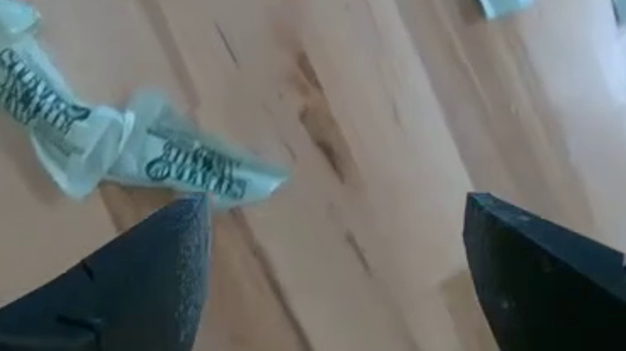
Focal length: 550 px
From the camera's view, is the green packet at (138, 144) to the left of my hand?
Yes
Would a 4.3 cm forward shift leave the gripper's fingertips beyond the green packet?
No
